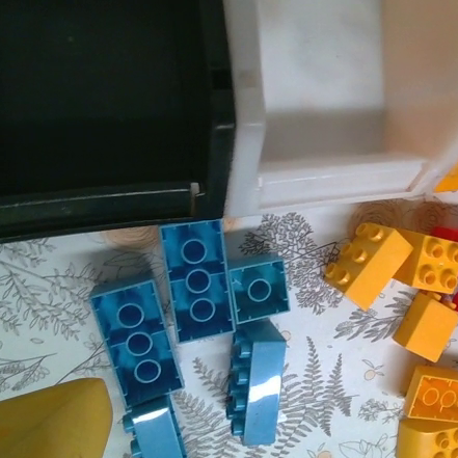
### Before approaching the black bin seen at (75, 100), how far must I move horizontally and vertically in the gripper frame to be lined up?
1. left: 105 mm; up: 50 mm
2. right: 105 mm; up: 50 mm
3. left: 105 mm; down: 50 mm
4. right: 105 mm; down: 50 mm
1.

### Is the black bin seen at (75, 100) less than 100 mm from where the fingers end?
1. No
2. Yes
1.

